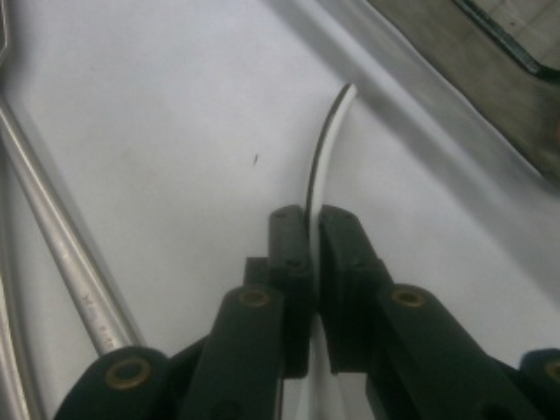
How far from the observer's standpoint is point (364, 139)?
0.119m

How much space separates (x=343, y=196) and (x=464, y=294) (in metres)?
0.047

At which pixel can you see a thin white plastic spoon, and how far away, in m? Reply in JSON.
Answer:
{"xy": [326, 144], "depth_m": 0.117}

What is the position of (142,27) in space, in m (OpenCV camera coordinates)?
(-0.047, -0.062, 0.128)

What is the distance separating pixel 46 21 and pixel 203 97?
0.064 metres

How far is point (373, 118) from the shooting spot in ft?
0.392

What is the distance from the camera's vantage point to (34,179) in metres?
0.126

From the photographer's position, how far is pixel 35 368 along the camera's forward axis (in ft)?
0.411

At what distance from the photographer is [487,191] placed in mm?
115

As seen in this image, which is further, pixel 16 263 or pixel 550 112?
pixel 16 263

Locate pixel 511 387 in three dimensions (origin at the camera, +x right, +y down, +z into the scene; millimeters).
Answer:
(29, 22, 48)

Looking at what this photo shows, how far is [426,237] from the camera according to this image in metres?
0.116

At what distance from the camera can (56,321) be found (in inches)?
4.96

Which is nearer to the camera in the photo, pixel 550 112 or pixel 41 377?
pixel 550 112

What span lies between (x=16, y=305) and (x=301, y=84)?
120 millimetres

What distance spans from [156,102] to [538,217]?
0.125 metres

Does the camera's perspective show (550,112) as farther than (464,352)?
Yes

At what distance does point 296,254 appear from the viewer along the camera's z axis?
7.8cm
